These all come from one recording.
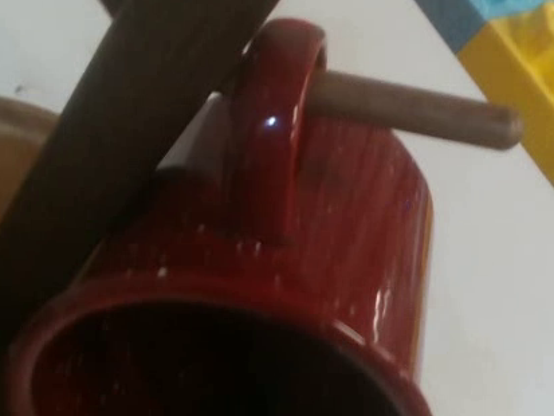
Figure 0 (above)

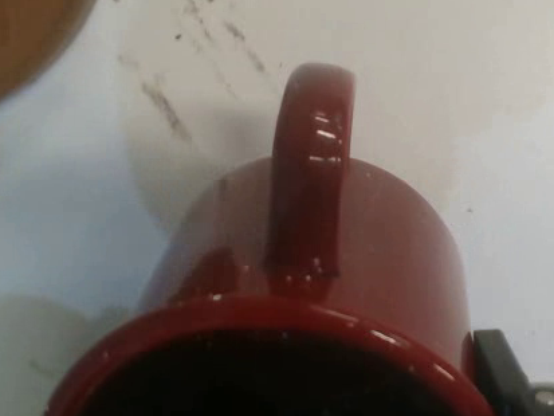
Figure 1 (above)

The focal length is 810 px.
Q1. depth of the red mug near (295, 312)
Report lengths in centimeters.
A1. Roughly 12.3 centimetres from the viewpoint.

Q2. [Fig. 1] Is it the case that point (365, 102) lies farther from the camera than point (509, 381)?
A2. yep

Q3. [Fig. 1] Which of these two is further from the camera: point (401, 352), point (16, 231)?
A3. That would be point (16, 231).

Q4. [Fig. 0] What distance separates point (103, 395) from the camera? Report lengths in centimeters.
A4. 21.7 centimetres from the camera.

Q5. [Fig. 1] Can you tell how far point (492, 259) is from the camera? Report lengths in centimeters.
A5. 26.3 centimetres from the camera.

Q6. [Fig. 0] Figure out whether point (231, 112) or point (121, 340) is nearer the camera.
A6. Should be point (231, 112).

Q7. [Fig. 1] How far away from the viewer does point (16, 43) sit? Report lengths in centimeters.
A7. Approximately 26.0 centimetres.

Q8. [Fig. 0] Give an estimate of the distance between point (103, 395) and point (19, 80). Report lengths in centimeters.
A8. 15.9 centimetres or so.

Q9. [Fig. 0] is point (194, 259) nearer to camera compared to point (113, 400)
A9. yep

